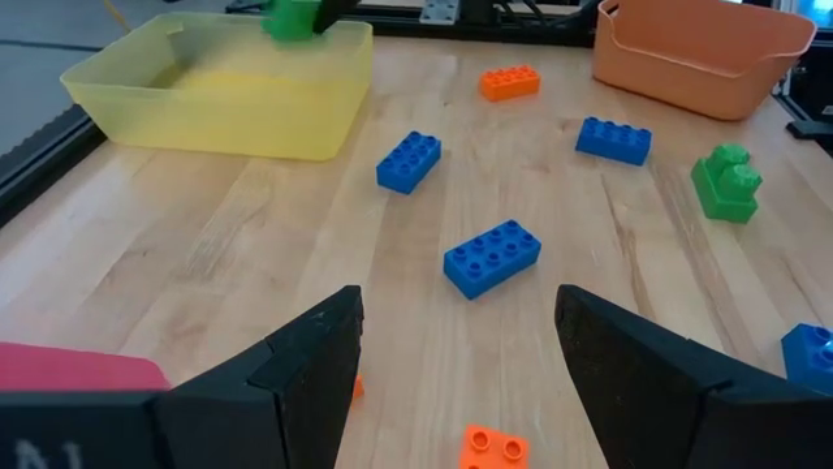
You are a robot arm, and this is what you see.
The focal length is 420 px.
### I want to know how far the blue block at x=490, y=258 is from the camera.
291 mm

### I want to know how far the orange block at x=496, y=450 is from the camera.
203 mm

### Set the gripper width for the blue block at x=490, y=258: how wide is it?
35 mm

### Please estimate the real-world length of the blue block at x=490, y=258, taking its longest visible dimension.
66 mm

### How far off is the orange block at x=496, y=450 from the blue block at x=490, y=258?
125 mm

